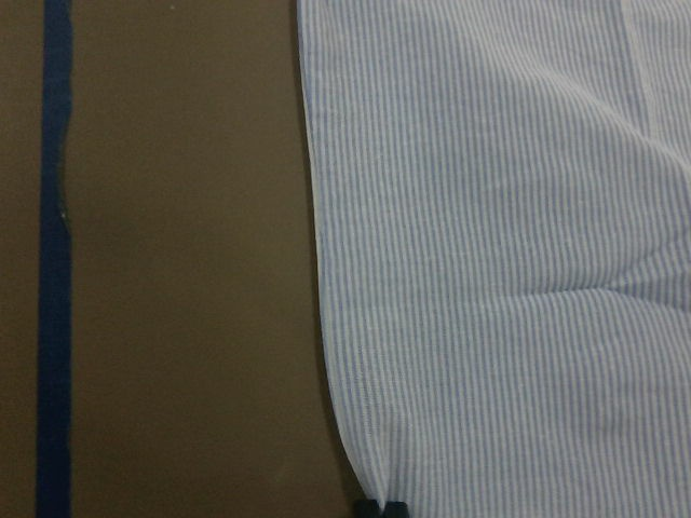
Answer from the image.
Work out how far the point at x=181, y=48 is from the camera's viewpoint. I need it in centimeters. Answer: 18.4
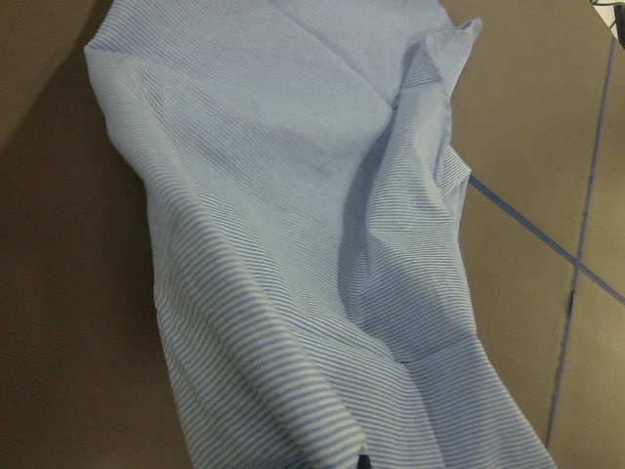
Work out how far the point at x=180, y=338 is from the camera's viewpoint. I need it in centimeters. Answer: 19.2
